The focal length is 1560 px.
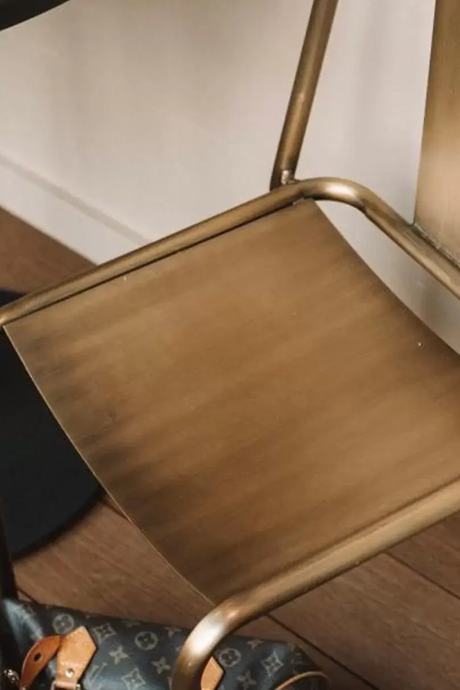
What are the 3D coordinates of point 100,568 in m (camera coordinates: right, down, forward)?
(-0.15, 0.25, 1.80)

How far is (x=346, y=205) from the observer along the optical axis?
1.73 meters

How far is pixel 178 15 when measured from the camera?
1.82 metres

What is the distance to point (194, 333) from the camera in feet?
4.72

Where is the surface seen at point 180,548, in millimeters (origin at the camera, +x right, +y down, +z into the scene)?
(-39, 162, 1263)

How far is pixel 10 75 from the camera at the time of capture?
2.13m

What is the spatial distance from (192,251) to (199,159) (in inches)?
17.8

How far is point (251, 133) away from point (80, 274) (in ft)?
1.42

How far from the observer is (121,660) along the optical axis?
1.47m

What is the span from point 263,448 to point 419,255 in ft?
0.85

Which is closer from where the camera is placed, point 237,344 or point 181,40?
point 237,344

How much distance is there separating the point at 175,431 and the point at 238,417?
6cm

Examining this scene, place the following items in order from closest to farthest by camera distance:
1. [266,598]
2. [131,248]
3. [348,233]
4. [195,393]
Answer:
1. [266,598]
2. [195,393]
3. [348,233]
4. [131,248]

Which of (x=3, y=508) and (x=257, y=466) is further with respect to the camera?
(x=3, y=508)

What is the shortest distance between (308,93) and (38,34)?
2.15ft

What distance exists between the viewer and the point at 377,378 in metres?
1.40

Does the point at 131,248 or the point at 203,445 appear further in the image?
the point at 131,248

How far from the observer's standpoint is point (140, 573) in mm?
1792

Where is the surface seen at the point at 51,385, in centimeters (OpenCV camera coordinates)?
(-16, 4, 139)

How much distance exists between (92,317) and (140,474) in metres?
0.19

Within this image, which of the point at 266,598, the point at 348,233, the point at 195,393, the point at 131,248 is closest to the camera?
the point at 266,598

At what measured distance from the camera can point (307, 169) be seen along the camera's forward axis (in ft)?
5.91

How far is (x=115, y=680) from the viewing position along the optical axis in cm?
146
